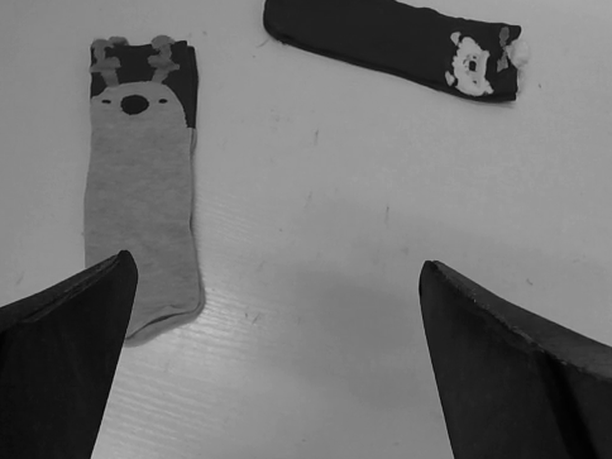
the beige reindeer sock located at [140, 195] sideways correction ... 11.1 cm left
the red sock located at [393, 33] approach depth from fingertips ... 33.2 cm
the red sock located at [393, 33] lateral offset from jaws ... 9.0 cm right
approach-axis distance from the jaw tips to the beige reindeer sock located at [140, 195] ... 15.8 cm
